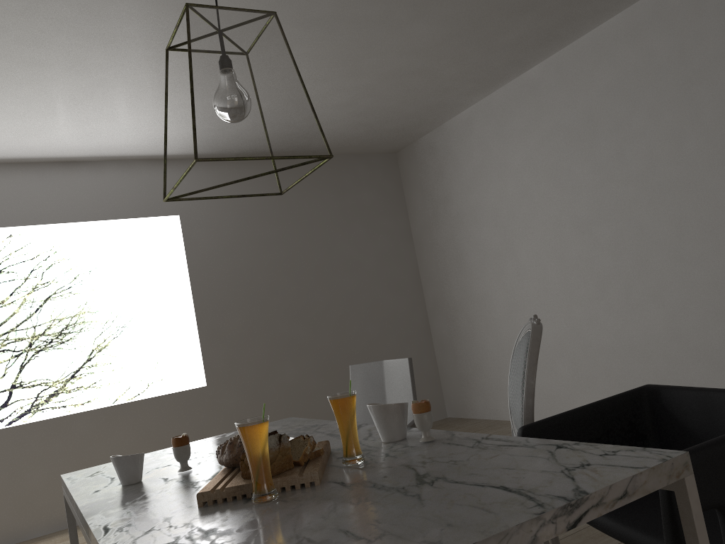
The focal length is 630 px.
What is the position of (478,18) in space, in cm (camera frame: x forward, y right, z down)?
(330, 61, -133)

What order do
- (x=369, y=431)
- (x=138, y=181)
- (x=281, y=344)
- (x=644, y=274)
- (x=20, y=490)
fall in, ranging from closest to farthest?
(x=369, y=431) < (x=644, y=274) < (x=20, y=490) < (x=138, y=181) < (x=281, y=344)

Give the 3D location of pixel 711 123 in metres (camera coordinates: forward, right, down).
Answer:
(3.19, 1.77, -0.75)

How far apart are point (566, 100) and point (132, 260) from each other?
3300 mm

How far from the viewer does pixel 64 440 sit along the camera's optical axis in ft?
13.1

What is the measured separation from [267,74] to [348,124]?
331cm

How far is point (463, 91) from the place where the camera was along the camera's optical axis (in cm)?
437

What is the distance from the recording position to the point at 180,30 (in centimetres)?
288

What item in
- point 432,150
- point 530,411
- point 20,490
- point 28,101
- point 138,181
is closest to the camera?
point 530,411

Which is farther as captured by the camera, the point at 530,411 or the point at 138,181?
the point at 138,181

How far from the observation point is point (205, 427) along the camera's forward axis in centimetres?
444

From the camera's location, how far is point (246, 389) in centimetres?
463

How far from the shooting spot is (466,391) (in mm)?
5171

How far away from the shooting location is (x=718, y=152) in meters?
3.17

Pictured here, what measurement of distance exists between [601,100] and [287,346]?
110 inches

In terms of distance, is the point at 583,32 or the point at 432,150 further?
the point at 432,150

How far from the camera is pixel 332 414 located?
16.2ft

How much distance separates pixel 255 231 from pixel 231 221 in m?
0.21

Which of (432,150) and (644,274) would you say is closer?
(644,274)

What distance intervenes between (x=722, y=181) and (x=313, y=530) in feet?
9.85

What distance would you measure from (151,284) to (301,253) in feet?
3.86

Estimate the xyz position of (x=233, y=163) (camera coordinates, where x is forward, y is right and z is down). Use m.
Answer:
(4.88, -1.00, -0.84)

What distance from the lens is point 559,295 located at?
13.7 feet
